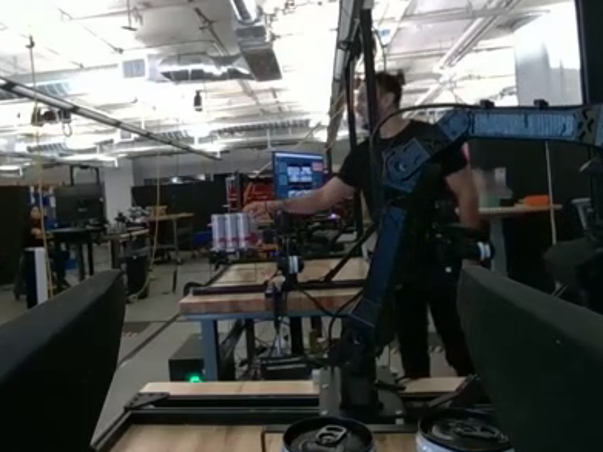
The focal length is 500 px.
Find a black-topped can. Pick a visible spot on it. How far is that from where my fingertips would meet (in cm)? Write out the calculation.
Where the fingertips would meet: at (292, 295), depth ≈ 11.0 cm
Black-topped can: at (329, 448), depth ≈ 28.9 cm
Ahead = object depth - fingertip depth = 28.9 - 11.0 = 17.9 cm
Right of the fingertips ≈ 3.8 cm
Down from the fingertips ≈ 12.1 cm
Distance = √(ahead² + right² + down²) = √(17.9² + 3.8² + 12.1²) = 21.9 cm
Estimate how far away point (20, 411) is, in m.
0.07
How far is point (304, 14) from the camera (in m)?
4.37
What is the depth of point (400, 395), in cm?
78.2
